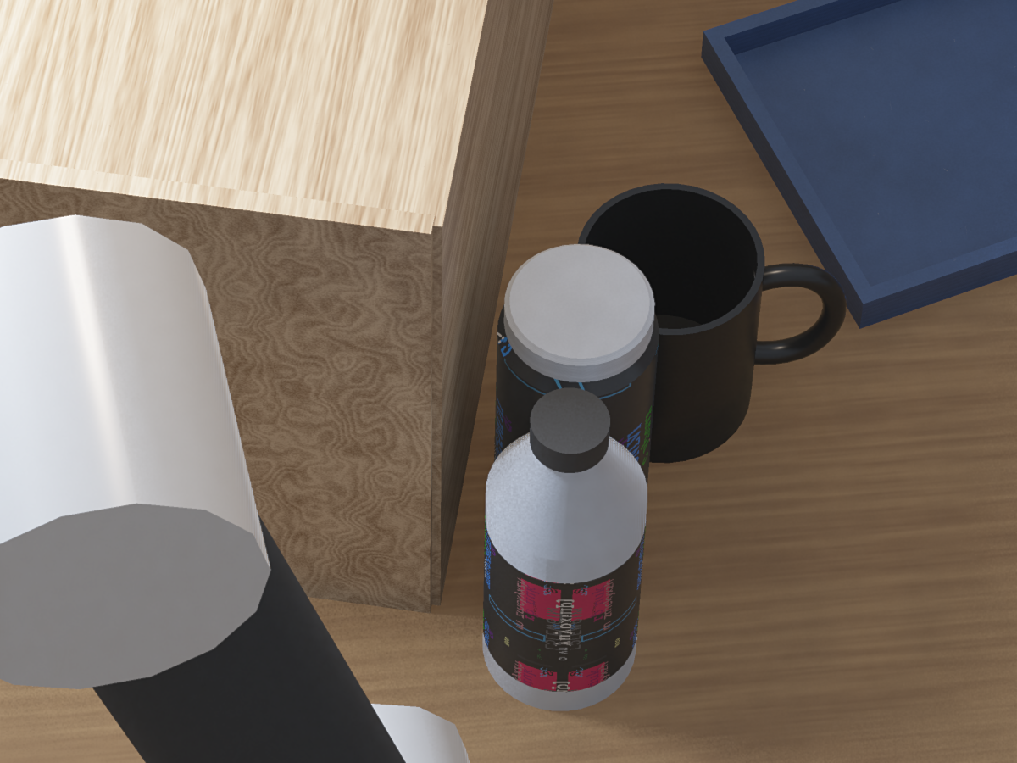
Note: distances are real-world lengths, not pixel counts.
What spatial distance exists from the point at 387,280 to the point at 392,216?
1.25 inches

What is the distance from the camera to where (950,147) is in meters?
1.884

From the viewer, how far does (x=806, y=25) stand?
6.288 ft

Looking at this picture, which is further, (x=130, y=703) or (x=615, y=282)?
(x=615, y=282)

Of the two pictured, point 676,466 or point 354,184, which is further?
point 676,466

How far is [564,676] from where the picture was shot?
1.698 metres

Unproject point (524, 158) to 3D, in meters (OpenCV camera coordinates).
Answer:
(0.007, -0.098, 1.879)

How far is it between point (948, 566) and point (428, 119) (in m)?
0.335

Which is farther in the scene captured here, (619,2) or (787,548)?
(619,2)

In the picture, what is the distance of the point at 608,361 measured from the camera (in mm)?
1647

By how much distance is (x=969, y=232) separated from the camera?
1857 millimetres

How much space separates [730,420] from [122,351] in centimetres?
58.2

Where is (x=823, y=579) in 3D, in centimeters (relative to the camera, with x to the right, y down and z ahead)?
(12.9, 8.1, 175.8)

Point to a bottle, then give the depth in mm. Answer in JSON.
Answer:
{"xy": [564, 557], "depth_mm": 1628}

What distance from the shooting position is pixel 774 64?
190.9 centimetres

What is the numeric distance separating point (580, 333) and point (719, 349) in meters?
0.099

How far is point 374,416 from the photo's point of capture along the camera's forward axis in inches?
64.39

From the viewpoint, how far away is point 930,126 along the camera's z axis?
1890 millimetres
